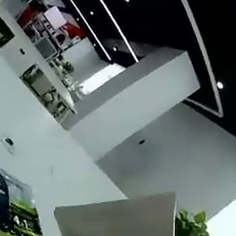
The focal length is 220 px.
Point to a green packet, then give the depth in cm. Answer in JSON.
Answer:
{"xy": [18, 209], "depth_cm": 33.3}

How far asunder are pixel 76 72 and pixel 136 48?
5.278 ft

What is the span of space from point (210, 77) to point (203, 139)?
3.476ft

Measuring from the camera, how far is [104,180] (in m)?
1.241

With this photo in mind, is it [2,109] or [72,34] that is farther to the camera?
[72,34]

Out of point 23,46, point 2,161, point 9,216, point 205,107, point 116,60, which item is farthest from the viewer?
point 116,60

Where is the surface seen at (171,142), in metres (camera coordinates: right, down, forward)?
(0.919, 0.412, 3.650)

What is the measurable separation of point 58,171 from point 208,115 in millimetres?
3614

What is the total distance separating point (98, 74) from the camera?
17.529ft

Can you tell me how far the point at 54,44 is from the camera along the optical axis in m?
4.012

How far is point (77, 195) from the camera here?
2.181 feet

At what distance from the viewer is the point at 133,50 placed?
16.049 ft

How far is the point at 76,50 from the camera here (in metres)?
5.348

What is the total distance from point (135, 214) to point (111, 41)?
5786 millimetres

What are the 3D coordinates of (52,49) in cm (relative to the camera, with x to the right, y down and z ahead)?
(-120.8, -131.6, 378.1)

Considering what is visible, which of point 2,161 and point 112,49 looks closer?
point 2,161

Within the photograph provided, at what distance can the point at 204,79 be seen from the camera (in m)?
3.343

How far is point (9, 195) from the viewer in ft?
1.116
